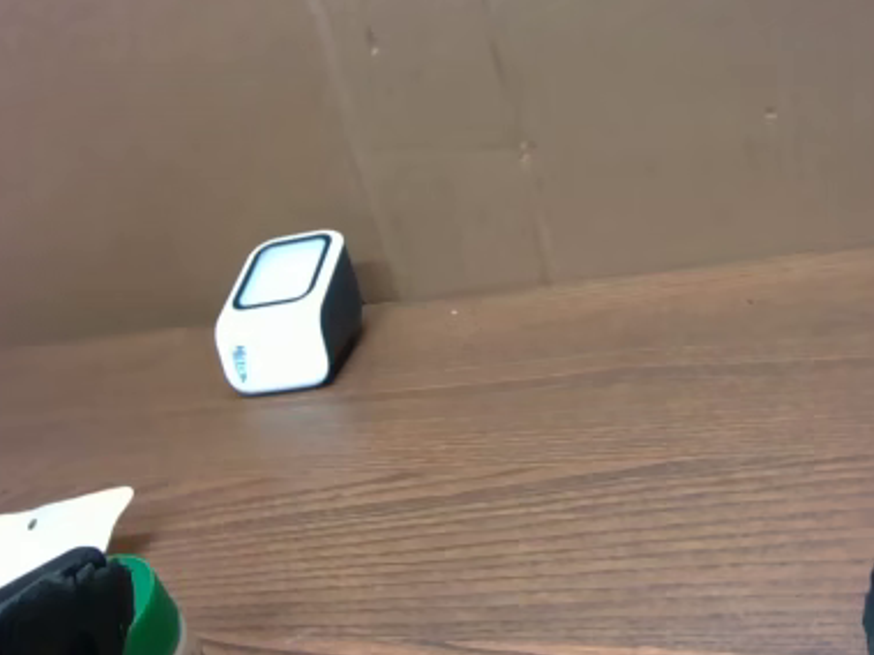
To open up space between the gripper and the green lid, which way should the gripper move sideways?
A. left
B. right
B.

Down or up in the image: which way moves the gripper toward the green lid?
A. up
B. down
B.

